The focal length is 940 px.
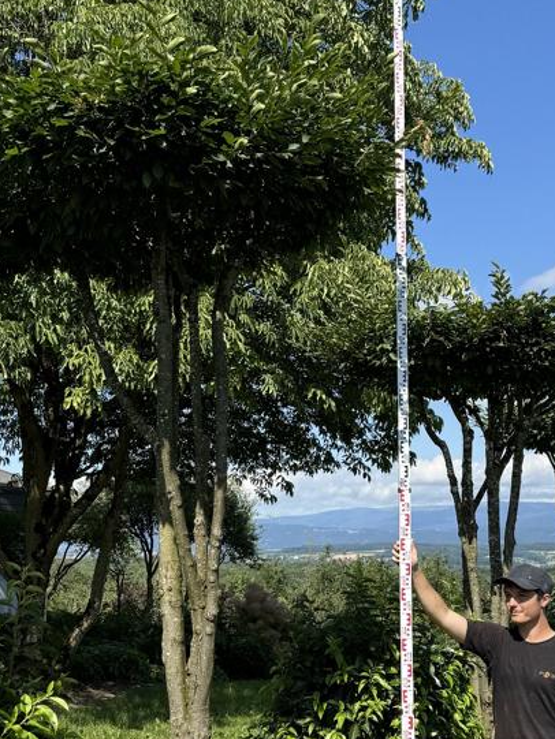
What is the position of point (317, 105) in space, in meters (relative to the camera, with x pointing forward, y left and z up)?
(3.76, -0.16, 1.05)

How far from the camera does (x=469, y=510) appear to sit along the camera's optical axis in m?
7.39

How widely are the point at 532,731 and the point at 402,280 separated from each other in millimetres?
2136

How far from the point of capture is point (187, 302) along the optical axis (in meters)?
4.84

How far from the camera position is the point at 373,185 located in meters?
4.15

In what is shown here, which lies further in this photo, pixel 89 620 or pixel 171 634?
pixel 89 620

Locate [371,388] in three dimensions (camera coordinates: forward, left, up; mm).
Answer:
(8779, -867, -180)

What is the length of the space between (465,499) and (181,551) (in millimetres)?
3592

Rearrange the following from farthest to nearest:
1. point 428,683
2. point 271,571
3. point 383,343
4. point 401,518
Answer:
point 271,571, point 383,343, point 428,683, point 401,518

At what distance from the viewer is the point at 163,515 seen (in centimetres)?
441

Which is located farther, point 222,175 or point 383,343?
point 383,343

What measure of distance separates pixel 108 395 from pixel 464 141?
538 centimetres

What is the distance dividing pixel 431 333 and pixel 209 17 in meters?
4.89

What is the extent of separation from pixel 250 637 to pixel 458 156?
36.0 feet

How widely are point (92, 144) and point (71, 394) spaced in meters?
6.26

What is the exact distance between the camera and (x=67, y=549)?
22566 millimetres

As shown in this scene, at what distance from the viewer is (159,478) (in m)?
4.40

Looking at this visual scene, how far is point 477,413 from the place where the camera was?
25.9 ft

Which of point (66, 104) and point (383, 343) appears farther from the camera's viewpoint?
point (383, 343)

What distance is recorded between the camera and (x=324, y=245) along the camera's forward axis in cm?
460

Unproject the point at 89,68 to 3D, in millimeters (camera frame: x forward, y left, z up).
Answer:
(3566, 718, 1146)

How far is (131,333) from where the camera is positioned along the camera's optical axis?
949cm

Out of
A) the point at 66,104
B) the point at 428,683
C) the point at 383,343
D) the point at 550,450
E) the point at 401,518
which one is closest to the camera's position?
the point at 66,104
